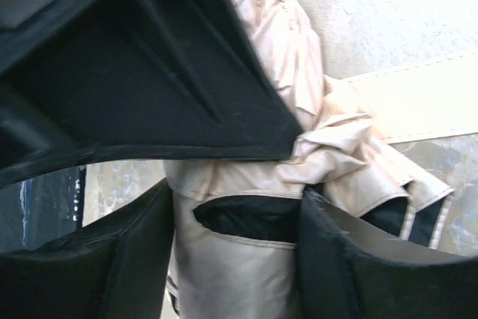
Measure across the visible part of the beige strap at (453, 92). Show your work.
True size ≈ 2.9 cm
Endpoints: (445, 56), (463, 133)
Apparent size = √((463 − 445)² + (133 − 56)²) = 79 px
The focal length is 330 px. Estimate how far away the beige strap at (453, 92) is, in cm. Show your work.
Distance from the camera = focal length × true size ÷ apparent size = 330 × 2.9 ÷ 79 = 12.1 cm
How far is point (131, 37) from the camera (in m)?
0.083
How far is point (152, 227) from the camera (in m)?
0.107
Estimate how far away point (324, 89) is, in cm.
13.3
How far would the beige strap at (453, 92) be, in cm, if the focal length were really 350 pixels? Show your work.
Distance from the camera = focal length × true size ÷ apparent size = 350 × 2.9 ÷ 79 = 12.8 cm
